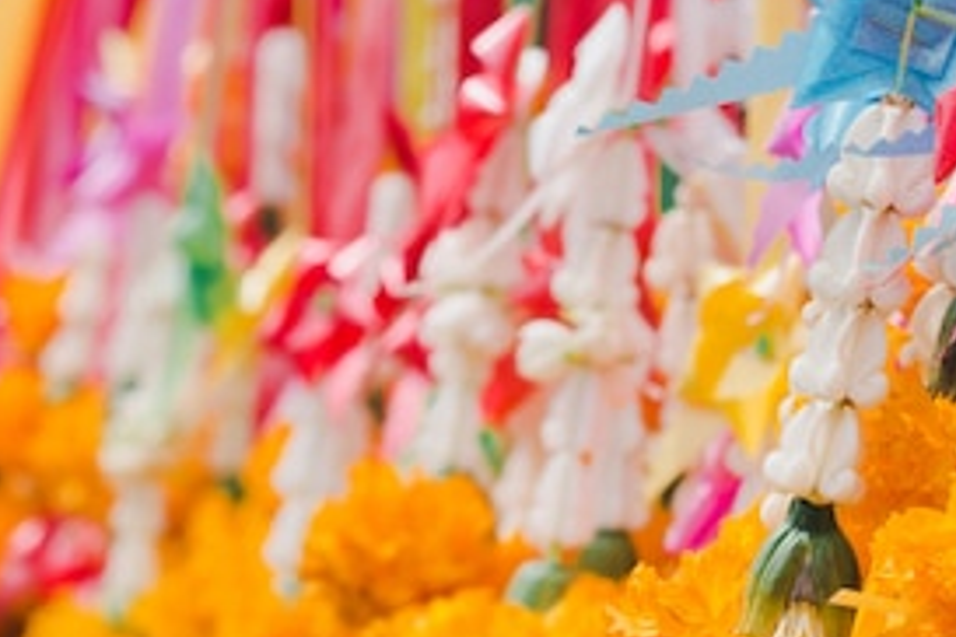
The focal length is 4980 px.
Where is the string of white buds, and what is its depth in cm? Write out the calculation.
Location: (590, 313)
Edges: (583, 544), (611, 12)
Size in the image = √((611 - 583)² + (544 - 12)²) = 533 px
Real size ≈ 9.7 cm
Depth = focal length · real size / size in the image = 4980 · 9.7 / 533 = 90.6 cm
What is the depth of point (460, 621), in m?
0.87
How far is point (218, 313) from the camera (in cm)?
113.6
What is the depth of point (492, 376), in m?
0.95
